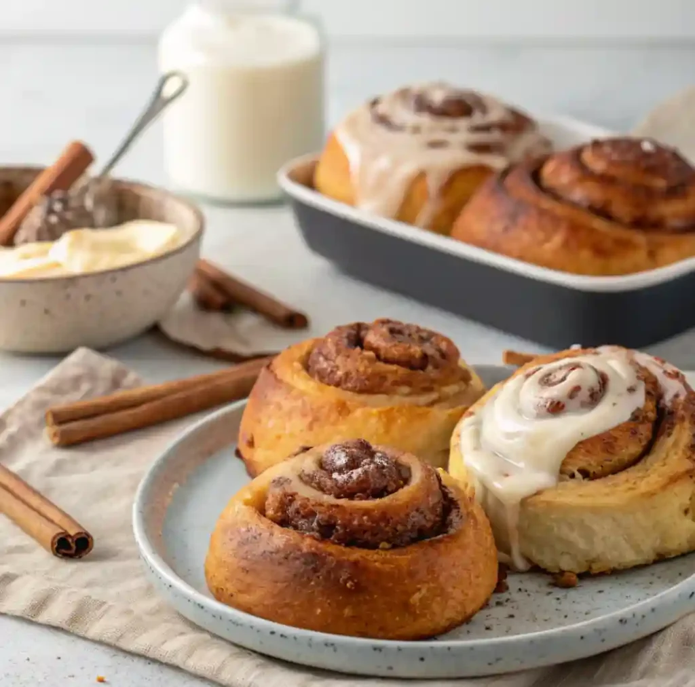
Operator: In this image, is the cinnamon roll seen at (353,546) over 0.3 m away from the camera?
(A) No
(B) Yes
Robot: B
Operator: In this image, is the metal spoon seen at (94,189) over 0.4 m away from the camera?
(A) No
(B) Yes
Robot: B
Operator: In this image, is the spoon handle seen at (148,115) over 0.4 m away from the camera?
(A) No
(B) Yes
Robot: B
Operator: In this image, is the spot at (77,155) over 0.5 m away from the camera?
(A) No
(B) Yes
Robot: B
